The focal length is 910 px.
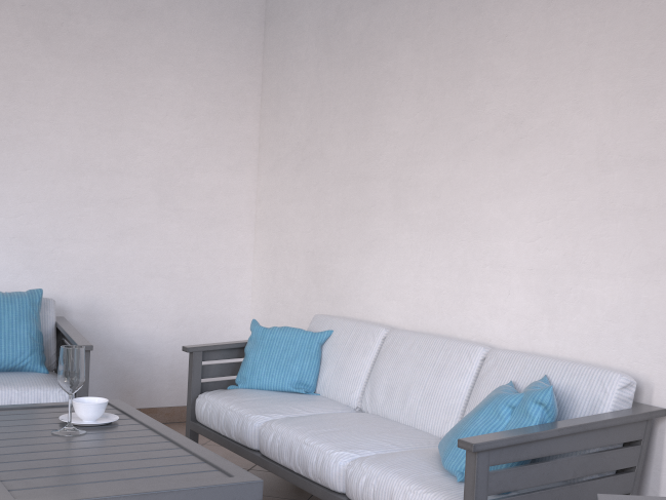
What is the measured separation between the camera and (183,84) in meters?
5.38

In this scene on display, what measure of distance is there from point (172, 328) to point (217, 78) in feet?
4.99

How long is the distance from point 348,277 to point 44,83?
1.98 meters

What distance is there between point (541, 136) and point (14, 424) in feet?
7.22

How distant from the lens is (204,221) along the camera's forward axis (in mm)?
5482

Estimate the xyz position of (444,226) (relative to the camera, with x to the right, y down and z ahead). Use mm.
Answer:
(495, -104, 4034)

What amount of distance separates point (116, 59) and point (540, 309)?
2.93 m

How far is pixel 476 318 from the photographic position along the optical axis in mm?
3829

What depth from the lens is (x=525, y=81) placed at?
143 inches

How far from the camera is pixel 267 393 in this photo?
13.8 ft

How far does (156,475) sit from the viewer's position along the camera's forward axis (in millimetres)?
2513

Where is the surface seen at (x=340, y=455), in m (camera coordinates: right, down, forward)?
(0.03, 0.73, 3.24)

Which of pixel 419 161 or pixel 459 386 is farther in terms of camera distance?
pixel 419 161

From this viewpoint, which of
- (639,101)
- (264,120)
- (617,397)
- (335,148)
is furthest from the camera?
(264,120)

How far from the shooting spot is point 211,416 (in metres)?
4.11

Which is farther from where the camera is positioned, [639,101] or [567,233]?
[567,233]

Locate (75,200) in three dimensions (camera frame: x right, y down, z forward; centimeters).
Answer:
(-144, -27, 507)

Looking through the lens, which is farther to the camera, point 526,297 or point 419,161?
point 419,161

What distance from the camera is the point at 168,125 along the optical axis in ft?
17.5

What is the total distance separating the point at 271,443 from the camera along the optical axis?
3618mm

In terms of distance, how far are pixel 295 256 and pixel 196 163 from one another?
2.79 ft

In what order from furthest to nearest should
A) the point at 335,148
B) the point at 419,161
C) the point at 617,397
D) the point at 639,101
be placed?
the point at 335,148, the point at 419,161, the point at 639,101, the point at 617,397

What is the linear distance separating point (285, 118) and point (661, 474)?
311cm
